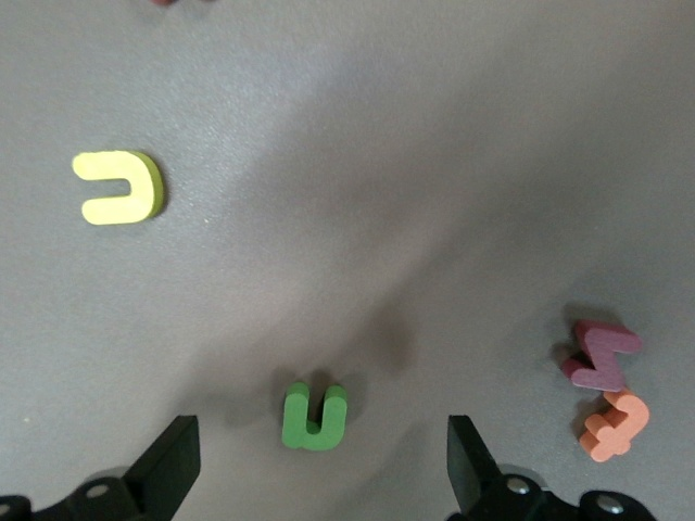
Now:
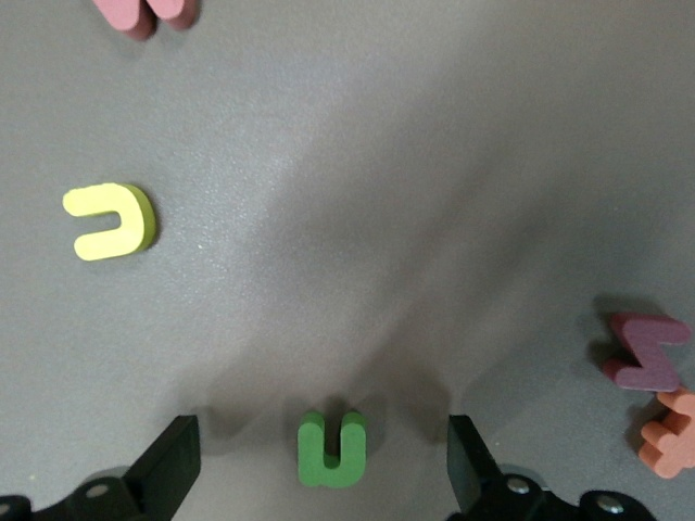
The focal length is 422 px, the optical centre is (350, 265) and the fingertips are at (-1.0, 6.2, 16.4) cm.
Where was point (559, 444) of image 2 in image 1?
[515, 427]
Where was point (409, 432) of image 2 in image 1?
[385, 407]
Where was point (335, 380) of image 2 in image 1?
[322, 355]
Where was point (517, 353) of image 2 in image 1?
[490, 347]
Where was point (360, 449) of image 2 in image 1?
[340, 419]
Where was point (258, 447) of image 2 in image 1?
[246, 411]
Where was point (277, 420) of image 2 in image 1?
[265, 387]
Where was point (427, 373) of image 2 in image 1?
[406, 357]
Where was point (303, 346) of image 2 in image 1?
[296, 323]
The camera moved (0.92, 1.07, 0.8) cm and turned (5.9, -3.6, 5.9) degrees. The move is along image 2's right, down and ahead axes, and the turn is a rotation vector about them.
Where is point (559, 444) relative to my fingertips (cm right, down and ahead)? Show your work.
Same point in image 1: (515, 427)
Lens distortion: small
Corrected for the turn = (515, 427) rotated by (-5.9, 3.6, -5.9) degrees = (574, 464)
Disparity in y = 464 - 444 = 20 px
Pixels from centre = 464 - 265 = 199 px
Depth = (focal length × move down - pixels from centre × move ahead) / disparity = (422 × 1.07 - 199 × 0.8) / 20 = (451.54 - 159.2) / 20 = 292.34 / 20 = 14.6 cm
Right of the camera = (x - centre x) × depth / focal length = (559 - 350) × 14.6 / 422 = 7.2 cm
Down from the camera = (y - centre y) × depth / focal length = (444 - 265) × 14.6 / 422 = 6.2 cm
From the fingertips = (right, down, depth) - fingertips = (7.2, 6.2, 14.6) - (-1.0, 6.2, 16.4) = (8.2, 0.0, -1.8) cm
If I closed now, would that point be between the fingertips? no
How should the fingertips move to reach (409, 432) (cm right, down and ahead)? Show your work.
Same point in image 1: (385, 407)
Lens distortion: small
Corrected for the turn = (385, 407) rotated by (-5.9, 3.6, -5.9) degrees = (431, 453)
Disparity in x = 431 - 409 = 22 px
Pixels from centre = 431 - 350 = 81 px
Depth = (focal length × move right - pixels from centre × move ahead) / disparity = (422 × 0.92 - 81 × 0.8) / 22 = (388.24 - 64.8) / 22 = 323.44 / 22 = 14.7 cm
Right of the camera = (x - centre x) × depth / focal length = (409 - 350) × 14.7 / 422 = 2.1 cm
Down from the camera = (y - centre y) × depth / focal length = (432 - 265) × 14.7 / 422 = 5.8 cm
From the fingertips = (right, down, depth) - fingertips = (2.1, 5.8, 14.7) - (-1.0, 6.2, 16.4) = (3.1, -0.4, -1.7) cm
If I closed now, would that point be between the fingertips? maybe
